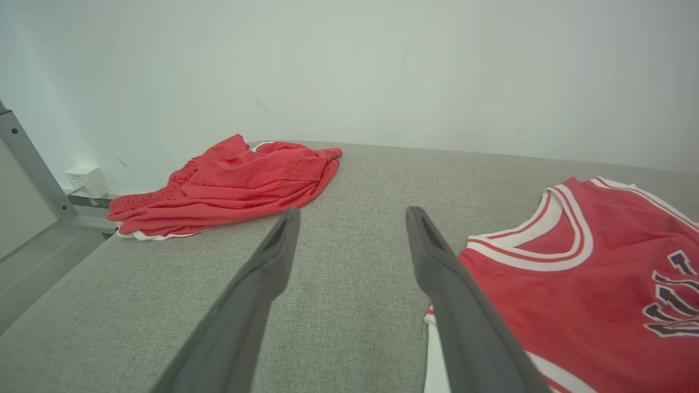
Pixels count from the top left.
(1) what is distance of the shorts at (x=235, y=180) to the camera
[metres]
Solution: 0.277 m from the camera.
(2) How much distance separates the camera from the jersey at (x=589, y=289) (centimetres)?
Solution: Around 18.0 cm.
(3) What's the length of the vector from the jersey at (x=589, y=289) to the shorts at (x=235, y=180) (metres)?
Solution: I'd say 0.317 m.
